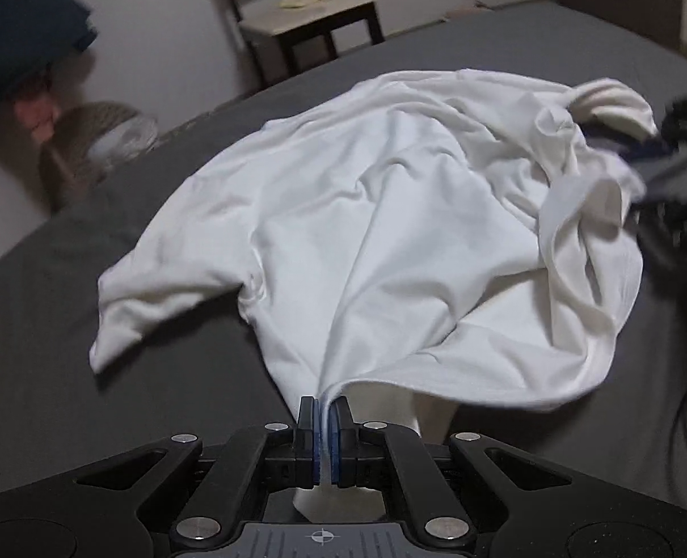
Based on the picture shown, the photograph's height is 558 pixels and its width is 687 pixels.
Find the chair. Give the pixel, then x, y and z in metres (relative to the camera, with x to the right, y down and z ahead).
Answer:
(304, 13), at (-0.127, -0.934, 1.288)

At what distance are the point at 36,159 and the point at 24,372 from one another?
1.467 meters

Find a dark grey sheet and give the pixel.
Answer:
(39,365)

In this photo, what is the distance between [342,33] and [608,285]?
1.880 metres

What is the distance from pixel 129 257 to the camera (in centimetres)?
36.4

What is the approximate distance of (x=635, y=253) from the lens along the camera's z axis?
0.956 feet

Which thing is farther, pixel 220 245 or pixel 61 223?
pixel 61 223

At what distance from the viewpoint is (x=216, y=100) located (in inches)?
68.21

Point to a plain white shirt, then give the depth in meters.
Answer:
(380, 229), 0.358 meters

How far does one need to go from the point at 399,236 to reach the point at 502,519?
296 millimetres

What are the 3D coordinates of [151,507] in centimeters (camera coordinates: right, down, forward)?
(-3.6, 4.2, 6.6)

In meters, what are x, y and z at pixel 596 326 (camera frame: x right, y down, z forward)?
(0.174, 0.030, 0.256)

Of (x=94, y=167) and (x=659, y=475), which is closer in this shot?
(x=659, y=475)

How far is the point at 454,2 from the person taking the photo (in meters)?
1.943

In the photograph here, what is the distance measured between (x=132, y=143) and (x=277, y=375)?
1.319 meters

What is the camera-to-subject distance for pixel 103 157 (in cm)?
129.9

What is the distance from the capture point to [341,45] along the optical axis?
1.808 m

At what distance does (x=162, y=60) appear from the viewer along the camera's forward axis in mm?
1502

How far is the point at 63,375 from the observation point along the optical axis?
0.336m

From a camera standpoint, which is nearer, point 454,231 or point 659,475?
point 659,475
